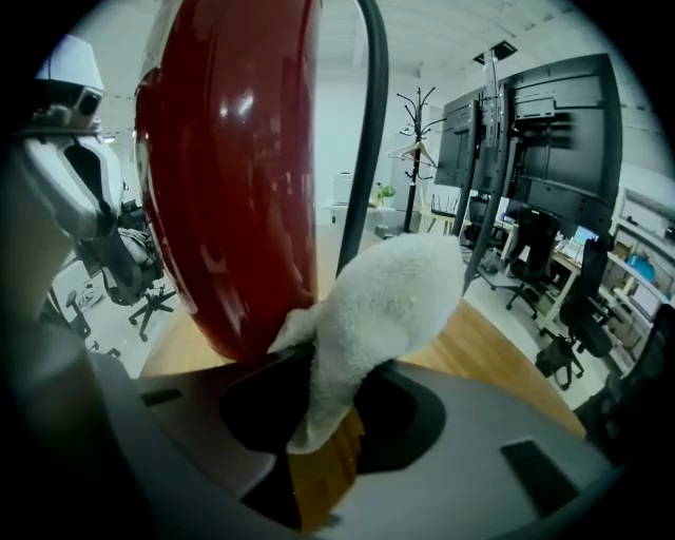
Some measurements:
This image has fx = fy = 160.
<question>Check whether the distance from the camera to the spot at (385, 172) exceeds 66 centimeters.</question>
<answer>yes</answer>
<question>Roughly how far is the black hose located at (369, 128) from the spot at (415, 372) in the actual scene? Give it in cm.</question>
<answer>I get 13.6 centimeters.</answer>
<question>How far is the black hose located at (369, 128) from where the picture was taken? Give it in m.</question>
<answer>The camera is 0.077 meters from the black hose located at (369, 128).</answer>
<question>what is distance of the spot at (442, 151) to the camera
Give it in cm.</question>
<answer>Its depth is about 91.1 centimeters.</answer>
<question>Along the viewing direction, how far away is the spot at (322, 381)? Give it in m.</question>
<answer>It's 0.071 meters away.</answer>
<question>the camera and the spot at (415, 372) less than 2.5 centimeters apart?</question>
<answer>no</answer>
